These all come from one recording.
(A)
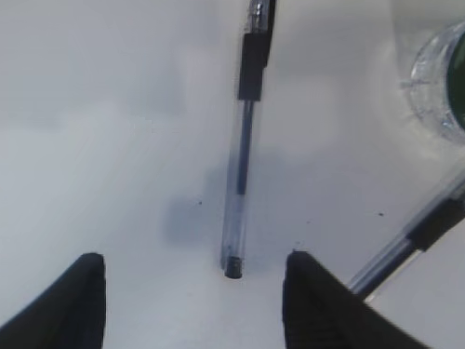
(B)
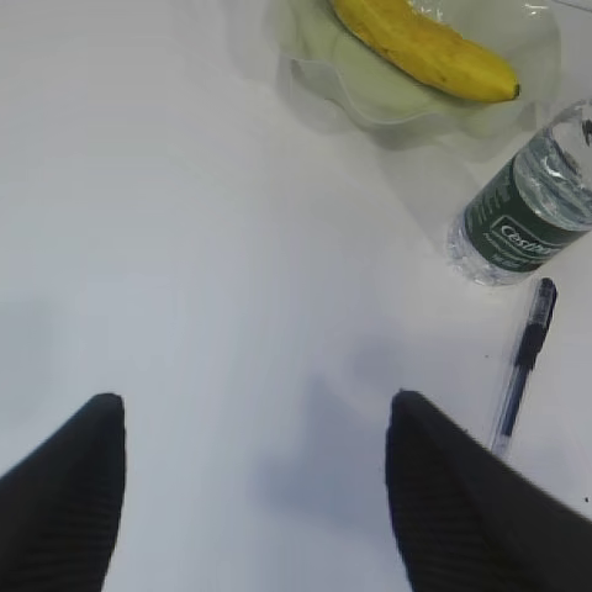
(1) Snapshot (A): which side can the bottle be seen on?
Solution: right
